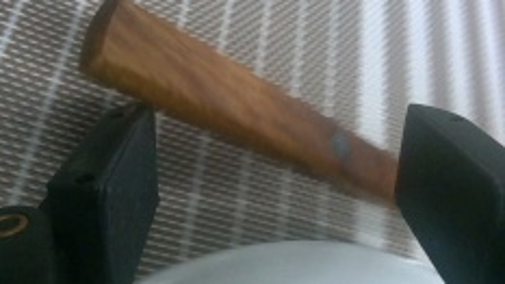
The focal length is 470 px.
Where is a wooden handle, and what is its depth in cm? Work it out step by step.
Position in the image: (261, 111)
Edge pixels: (227, 136), (261, 78)
Size in pixels = sqrt((261 - 227)^2 + (136 - 78)^2) = 67 px
Real size: about 1.6 cm
Distance from the camera = focal length * real size / size in pixels = 470 * 1.6 / 67 = 11.2 cm
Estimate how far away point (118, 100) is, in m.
0.112
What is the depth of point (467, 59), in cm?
19.2
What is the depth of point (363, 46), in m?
0.162
